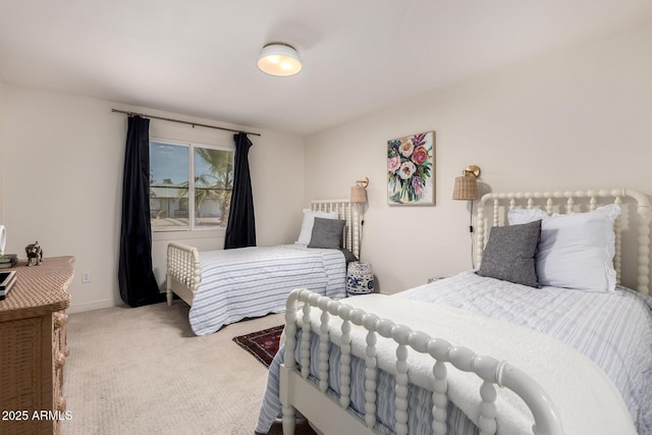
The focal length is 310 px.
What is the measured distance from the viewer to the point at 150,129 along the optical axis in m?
3.70

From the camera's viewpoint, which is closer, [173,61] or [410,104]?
[173,61]

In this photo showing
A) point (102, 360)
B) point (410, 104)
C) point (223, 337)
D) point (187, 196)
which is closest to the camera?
point (102, 360)

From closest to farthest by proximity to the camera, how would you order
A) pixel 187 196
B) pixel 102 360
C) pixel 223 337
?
pixel 102 360 → pixel 223 337 → pixel 187 196

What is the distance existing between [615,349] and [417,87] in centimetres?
257

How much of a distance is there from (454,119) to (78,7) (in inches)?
115

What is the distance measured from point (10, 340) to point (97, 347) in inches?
69.4

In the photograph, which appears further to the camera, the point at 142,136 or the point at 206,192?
the point at 206,192

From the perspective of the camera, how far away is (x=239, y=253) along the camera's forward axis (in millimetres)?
3600

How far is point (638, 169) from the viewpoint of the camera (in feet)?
6.50

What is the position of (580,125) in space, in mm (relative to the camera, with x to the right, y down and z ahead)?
(1793, -647, 2205)

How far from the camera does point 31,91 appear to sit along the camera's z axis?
302cm

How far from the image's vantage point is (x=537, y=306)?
4.93ft

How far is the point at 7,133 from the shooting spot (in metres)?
2.92

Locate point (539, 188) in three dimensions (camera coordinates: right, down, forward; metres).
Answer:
(1.64, -0.22, 2.40)

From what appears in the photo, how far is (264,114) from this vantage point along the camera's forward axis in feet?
12.7

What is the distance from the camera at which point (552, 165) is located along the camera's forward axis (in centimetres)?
234

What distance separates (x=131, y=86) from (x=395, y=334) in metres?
3.33

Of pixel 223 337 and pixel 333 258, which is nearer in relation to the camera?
pixel 223 337

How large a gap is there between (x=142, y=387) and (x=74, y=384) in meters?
0.43

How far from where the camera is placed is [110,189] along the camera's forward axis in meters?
3.47

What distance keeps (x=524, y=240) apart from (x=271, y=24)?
2124mm

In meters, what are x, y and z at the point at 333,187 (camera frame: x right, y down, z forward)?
(0.11, -0.42, 4.42)
